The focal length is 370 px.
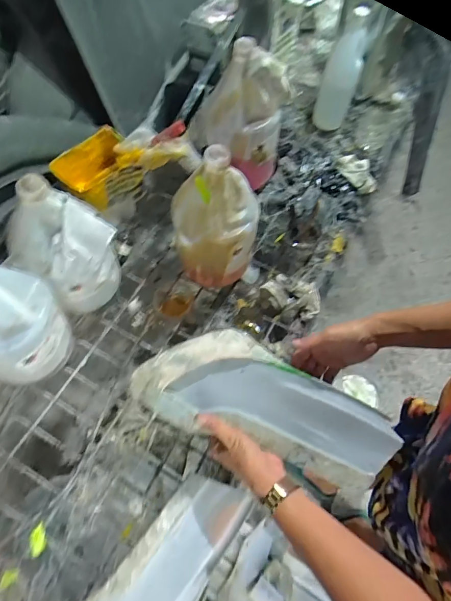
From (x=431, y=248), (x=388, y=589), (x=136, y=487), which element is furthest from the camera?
(x=431, y=248)

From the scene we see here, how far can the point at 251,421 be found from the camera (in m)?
0.517

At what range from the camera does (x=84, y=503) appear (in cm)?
60.3

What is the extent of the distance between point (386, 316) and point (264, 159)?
454 millimetres

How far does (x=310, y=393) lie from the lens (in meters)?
0.519

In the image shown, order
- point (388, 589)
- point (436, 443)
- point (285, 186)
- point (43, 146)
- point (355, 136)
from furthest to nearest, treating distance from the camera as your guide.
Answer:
point (43, 146), point (355, 136), point (285, 186), point (436, 443), point (388, 589)

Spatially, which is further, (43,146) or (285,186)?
(43,146)

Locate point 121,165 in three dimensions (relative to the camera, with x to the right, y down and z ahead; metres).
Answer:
(-0.210, -0.274, 0.746)

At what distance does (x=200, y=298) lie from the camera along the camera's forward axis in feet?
2.544

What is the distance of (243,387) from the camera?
519mm

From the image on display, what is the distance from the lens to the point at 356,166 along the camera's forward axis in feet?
2.892

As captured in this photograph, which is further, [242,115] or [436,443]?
[242,115]

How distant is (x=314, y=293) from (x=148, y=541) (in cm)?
51.1

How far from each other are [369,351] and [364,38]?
794 mm

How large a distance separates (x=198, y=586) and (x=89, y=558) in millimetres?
172

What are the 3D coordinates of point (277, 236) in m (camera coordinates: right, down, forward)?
(0.122, -0.149, 0.859)

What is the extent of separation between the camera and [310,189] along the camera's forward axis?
86.3 centimetres

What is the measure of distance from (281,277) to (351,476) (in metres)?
0.379

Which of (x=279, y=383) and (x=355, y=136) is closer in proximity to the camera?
(x=279, y=383)

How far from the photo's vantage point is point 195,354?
0.508 metres

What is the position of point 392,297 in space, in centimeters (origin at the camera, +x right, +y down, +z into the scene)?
(75.0, -1.3, 166.1)

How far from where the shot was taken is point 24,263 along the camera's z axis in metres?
0.581

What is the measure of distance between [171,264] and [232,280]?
149 millimetres
